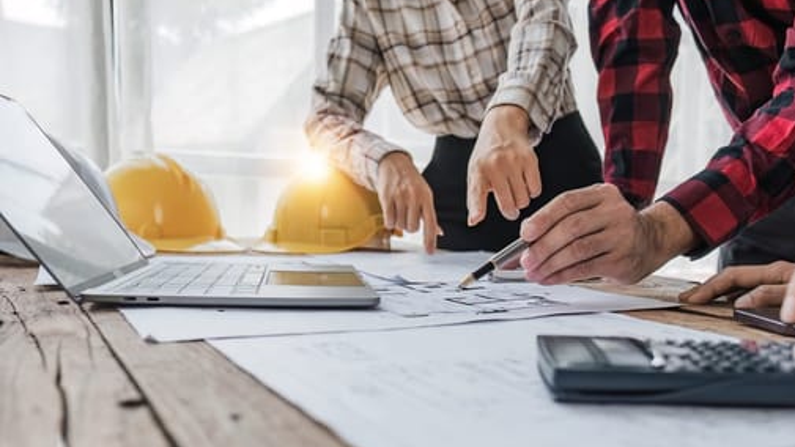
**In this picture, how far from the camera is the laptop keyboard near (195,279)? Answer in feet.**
4.5 feet.

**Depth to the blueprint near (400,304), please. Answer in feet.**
4.3 feet.

